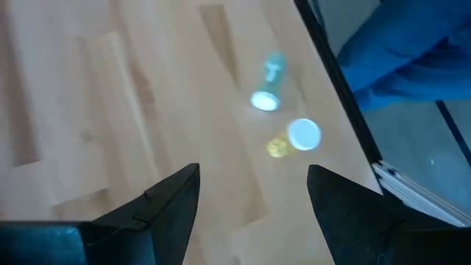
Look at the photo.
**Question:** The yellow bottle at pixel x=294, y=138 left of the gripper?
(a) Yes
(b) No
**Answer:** b

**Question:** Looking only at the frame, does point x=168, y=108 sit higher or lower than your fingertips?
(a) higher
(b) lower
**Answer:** a

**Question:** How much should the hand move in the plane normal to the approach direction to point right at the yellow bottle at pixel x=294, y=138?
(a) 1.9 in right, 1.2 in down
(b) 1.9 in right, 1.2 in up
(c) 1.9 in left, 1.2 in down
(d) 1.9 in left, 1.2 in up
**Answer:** a

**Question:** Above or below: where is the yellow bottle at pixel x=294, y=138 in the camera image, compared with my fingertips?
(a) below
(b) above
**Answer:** b

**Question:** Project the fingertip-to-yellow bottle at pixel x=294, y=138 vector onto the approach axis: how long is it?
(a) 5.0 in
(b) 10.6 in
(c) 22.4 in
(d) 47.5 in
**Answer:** a

